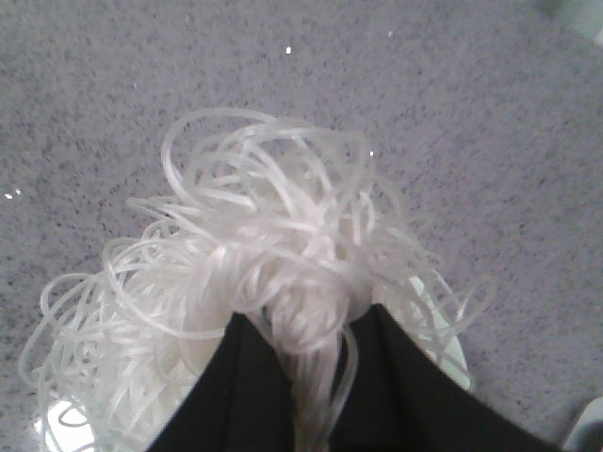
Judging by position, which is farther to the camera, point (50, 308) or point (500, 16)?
point (500, 16)

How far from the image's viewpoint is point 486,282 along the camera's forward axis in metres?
0.293

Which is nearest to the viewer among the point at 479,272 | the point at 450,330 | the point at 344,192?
the point at 344,192

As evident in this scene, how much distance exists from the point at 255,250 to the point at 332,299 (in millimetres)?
25

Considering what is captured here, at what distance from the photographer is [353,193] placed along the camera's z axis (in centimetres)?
11.2

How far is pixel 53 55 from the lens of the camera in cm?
37.4

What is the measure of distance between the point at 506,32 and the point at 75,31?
38.2 centimetres

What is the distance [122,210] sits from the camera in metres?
0.303

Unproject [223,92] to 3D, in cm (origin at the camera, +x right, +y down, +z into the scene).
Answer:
(-5.9, -9.6, 36.5)

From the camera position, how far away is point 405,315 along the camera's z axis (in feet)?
0.466

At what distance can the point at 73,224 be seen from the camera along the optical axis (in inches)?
11.63

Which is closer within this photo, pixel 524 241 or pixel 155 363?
pixel 155 363

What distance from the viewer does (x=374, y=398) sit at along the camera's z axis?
3.32 inches

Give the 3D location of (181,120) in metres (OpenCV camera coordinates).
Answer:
(-0.087, -0.070, 0.344)

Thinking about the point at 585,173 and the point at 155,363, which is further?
the point at 585,173

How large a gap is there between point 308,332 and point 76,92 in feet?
1.069

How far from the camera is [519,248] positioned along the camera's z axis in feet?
1.014

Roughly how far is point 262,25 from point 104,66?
139 mm

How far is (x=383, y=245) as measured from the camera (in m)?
0.125

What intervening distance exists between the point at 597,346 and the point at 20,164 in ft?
1.259

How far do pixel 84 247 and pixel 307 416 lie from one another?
233 millimetres

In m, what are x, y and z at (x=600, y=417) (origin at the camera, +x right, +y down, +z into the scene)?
(0.149, 0.100, 0.231)

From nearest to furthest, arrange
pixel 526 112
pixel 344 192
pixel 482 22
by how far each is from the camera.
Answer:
1. pixel 344 192
2. pixel 526 112
3. pixel 482 22
